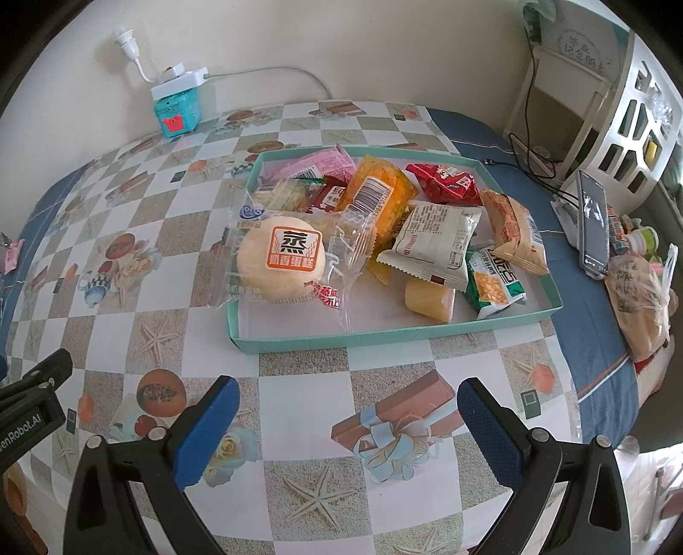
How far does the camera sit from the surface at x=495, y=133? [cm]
44.1
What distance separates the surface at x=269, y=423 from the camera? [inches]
6.4
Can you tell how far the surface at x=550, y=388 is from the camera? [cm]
18.2
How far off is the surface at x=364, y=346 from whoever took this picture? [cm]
19.4
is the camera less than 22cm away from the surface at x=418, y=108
no
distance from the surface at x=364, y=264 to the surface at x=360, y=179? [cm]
8.1
